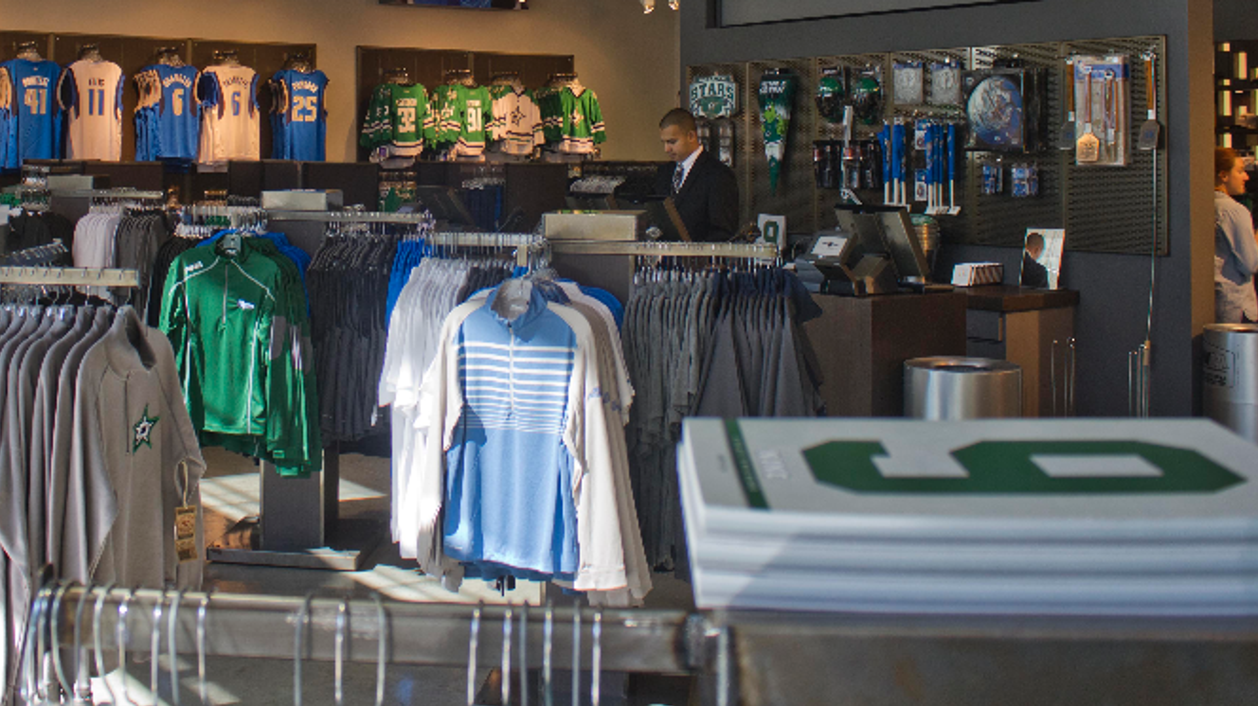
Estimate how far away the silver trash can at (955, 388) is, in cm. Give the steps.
Endpoints: (902, 388), (1022, 388)
Physical span: about 31.3 cm
Span in the image = 1022 - 902 = 120 px
Focal length: about 1410 px
Distance = focal length * physical span / span in the image = 1410 * 31.3 / 120 = 367.8 cm
